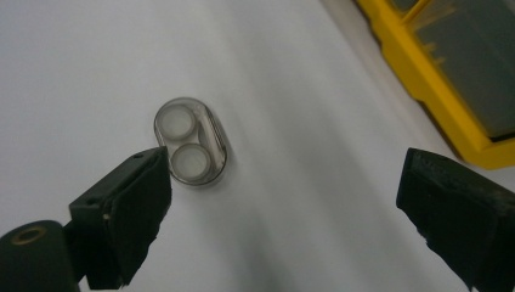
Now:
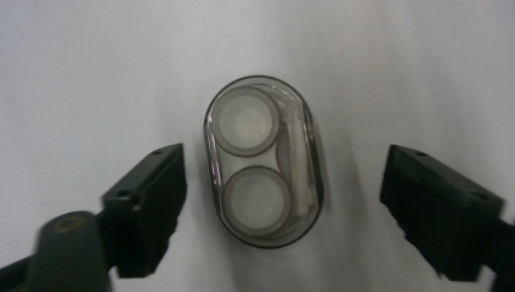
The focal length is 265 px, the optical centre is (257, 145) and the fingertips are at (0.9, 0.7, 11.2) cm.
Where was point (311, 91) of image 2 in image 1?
[211, 103]
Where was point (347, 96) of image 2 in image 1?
[233, 103]
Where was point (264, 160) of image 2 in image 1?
[191, 139]
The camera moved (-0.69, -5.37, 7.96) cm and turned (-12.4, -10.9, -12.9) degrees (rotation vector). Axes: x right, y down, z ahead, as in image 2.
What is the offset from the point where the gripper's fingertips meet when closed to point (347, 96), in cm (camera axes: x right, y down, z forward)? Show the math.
In image 1: (233, 103)
Lens distortion: small
Without the rotation = (233, 103) rotated by (12.4, 10.9, 12.9) degrees = (301, 42)
Disparity in y = 42 − 96 = -54 px
Pixels from centre = 42 − 145 = -103 px
Depth = (focal length × move down − pixels from centre × move ahead) ÷ disparity = (265 × (-5.37) − (-103) × 7.96) ÷ (-54) = (-1423.05 − (-819.88)) ÷ (-54) = -603.17 ÷ (-54) = 11.2 cm
Right of the camera = (x − centre x) × depth ÷ focal length = (347 − 257) × 11.2 ÷ 265 = 3.8 cm
Down from the camera = (y − centre y) × depth ÷ focal length = (96 − 145) × 11.2 ÷ 265 = -2.1 cm
Offset = (right, down, depth) − fingertips = (3.8, -2.1, 11.2) − (0.9, 0.7, 11.2) = (2.9, -2.8, 0.0) cm
Between the fingers? no
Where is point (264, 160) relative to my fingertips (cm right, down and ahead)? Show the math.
In image 1: (191, 139)
Lens distortion: small
Without the rotation = (191, 139) rotated by (12.4, 10.9, 12.9) degrees = (251, 73)
Disparity in y = 73 − 160 = -87 px
Pixels from centre = 73 − 145 = -72 px
Depth = (focal length × move down − pixels from centre × move ahead) ÷ disparity = (265 × (-5.37) − (-72) × 7.96) ÷ (-87) = (-1423.05 − (-573.12)) ÷ (-87) = -849.93 ÷ (-87) = 9.8 cm
Right of the camera = (x − centre x) × depth ÷ focal length = (264 − 257) × 9.8 ÷ 265 = 0.3 cm
Down from the camera = (y − centre y) × depth ÷ focal length = (160 − 145) × 9.8 ÷ 265 = 0.6 cm
Offset = (right, down, depth) − fingertips = (0.3, 0.6, 9.8) − (0.9, 0.7, 11.2) = (-0.6, -0.1, -1.4) cm
Between the fingers? yes
